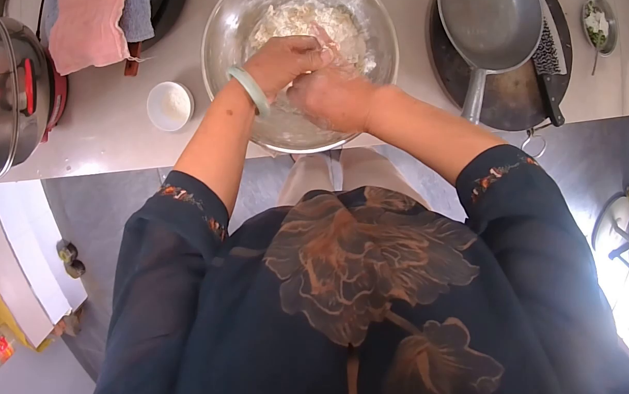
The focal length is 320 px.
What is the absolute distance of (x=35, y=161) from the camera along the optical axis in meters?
0.597

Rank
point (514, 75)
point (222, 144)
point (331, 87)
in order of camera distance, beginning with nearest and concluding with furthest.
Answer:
point (222, 144), point (331, 87), point (514, 75)

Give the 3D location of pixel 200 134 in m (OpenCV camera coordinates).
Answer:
(-0.124, -0.066, 0.324)

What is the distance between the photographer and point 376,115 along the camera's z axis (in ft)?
1.149

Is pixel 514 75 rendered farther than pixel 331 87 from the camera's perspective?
Yes

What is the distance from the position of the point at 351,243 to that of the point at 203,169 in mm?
170

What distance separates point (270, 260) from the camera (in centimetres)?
24.4

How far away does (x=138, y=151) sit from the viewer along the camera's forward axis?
0.596m

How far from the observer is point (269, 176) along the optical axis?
4.223 ft

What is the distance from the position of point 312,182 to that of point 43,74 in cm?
66.4

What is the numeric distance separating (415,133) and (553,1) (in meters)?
0.477

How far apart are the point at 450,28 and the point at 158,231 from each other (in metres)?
0.522

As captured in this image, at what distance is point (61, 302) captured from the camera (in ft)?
4.027

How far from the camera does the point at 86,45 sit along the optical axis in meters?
0.356

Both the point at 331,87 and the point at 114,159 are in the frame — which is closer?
the point at 331,87

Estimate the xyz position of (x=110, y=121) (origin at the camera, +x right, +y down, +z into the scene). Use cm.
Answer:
(-43.3, -14.8, 56.2)

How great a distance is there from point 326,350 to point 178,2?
556 mm

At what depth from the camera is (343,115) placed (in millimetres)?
361

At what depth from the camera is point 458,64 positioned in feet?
1.533

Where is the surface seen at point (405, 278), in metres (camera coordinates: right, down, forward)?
(0.068, 0.062, 0.224)

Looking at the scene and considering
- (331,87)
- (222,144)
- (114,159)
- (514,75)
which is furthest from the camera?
(114,159)

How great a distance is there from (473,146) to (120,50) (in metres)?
0.485
